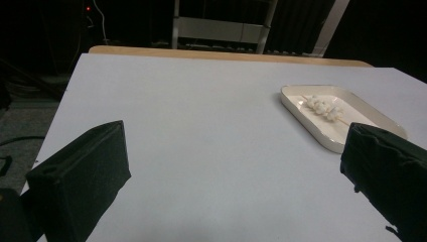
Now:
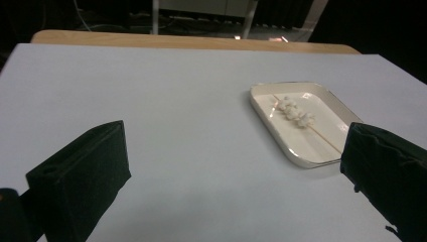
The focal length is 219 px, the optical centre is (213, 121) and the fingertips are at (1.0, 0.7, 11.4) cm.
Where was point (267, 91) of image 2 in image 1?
[295, 92]
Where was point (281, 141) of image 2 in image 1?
[315, 130]
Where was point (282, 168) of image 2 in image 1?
[317, 153]
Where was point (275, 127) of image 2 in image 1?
[308, 119]
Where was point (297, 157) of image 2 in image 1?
[333, 142]
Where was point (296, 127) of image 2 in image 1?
[325, 121]
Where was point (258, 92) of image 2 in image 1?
[288, 92]
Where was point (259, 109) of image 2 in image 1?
[291, 105]
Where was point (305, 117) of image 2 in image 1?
[334, 110]
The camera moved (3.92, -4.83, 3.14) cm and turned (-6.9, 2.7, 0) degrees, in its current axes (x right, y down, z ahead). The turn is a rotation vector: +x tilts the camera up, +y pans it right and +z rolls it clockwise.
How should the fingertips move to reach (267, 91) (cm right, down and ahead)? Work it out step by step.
In image 1: (295, 92)
Lens distortion: small
Without the rotation = (295, 92) rotated by (6.9, -2.7, 0) degrees = (285, 65)
Parallax in y = 65 - 91 = -26 px
Pixels from centre = 65 - 121 = -56 px
Depth = (focal length * move down - pixels from centre * move ahead) / parallax = (219 * (-4.83) - (-56) * 3.14) / (-26) = (-1057.77 - (-175.84)) / (-26) = -881.93 / (-26) = 33.9 cm
Right of the camera = (x - centre x) * depth / focal length = (267 - 213) * 33.9 / 219 = 8.4 cm
Down from the camera = (y - centre y) * depth / focal length = (91 - 121) * 33.9 / 219 = -4.6 cm
Offset = (right, down, depth) - fingertips = (8.4, -4.6, 33.9) - (1.0, 0.7, 11.4) = (7.4, -5.3, 22.5) cm
Between the fingers? no
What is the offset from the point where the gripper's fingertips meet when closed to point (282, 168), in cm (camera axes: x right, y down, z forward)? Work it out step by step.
In image 1: (317, 153)
Lens distortion: small
Without the rotation = (317, 153) rotated by (6.9, -2.7, 0) degrees = (304, 126)
Parallax in y = 126 - 168 = -42 px
Pixels from centre = 126 - 121 = 5 px
Depth = (focal length * move down - pixels from centre * move ahead) / parallax = (219 * (-4.83) - 5 * 3.14) / (-42) = (-1057.77 - 15.7) / (-42) = -1073.47 / (-42) = 25.6 cm
Right of the camera = (x - centre x) * depth / focal length = (282 - 213) * 25.6 / 219 = 8.1 cm
Down from the camera = (y - centre y) * depth / focal length = (168 - 121) * 25.6 / 219 = 5.5 cm
Offset = (right, down, depth) - fingertips = (8.1, 5.5, 25.6) - (1.0, 0.7, 11.4) = (7.1, 4.8, 14.2) cm
Between the fingers? no
